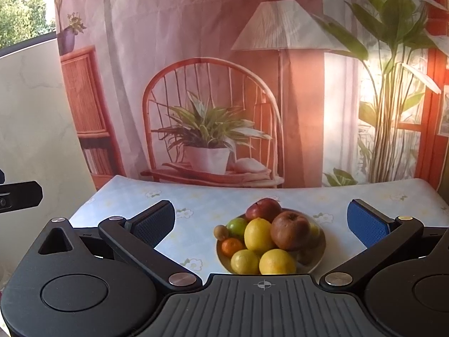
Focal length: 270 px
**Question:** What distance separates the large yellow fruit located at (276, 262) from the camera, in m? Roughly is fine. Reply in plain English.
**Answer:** The large yellow fruit located at (276, 262) appears at a camera distance of 0.36 metres.

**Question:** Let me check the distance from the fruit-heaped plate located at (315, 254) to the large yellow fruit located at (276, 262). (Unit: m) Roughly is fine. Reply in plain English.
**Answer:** The fruit-heaped plate located at (315, 254) and the large yellow fruit located at (276, 262) sit about 0.09 metres from each other.

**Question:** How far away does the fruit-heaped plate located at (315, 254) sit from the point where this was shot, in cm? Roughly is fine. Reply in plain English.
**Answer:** The z-distance from the camera to the fruit-heaped plate located at (315, 254) is 42 centimetres.

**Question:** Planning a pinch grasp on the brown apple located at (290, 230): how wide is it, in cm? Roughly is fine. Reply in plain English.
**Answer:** A gripper closing on the brown apple located at (290, 230) needs an opening of about 6 centimetres.

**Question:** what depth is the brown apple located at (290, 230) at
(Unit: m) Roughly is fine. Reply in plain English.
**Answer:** The distance between the lens and the brown apple located at (290, 230) is 0.39 metres.

